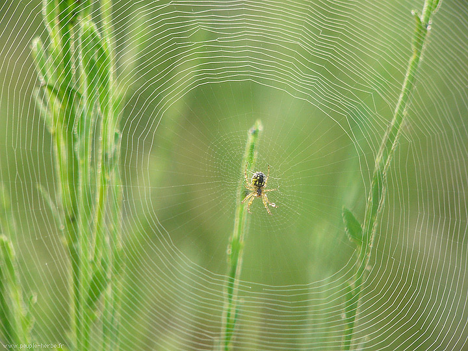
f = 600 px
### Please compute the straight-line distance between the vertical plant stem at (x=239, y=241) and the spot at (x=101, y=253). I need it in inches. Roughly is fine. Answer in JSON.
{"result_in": 1}

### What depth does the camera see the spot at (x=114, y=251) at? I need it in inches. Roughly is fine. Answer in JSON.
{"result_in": 5}

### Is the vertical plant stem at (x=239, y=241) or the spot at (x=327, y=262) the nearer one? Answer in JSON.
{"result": "vertical plant stem at (x=239, y=241)"}

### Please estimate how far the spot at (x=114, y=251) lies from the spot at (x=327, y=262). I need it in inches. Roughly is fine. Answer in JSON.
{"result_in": 2}

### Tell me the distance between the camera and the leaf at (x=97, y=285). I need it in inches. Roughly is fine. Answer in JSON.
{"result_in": 5}

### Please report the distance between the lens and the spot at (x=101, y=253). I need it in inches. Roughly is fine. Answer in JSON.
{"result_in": 5}

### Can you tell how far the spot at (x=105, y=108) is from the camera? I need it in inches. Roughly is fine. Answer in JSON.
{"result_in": 5}

